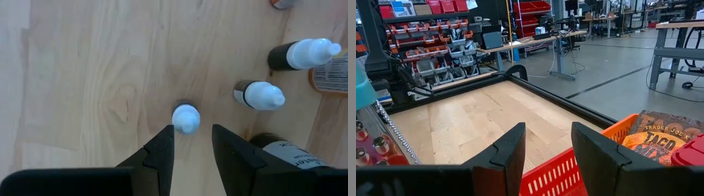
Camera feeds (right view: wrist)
L/R offset to the taco seasoning packet at 660,135 from the tips? No need to be exact. Reply in plain English.

Best guess: 17 centimeters to the right.

How far is it, along the gripper's heading, from the fingertips to the taco seasoning packet at 660,135? No need to be exact. Reply in plain English.

The taco seasoning packet at 660,135: 11 centimeters.

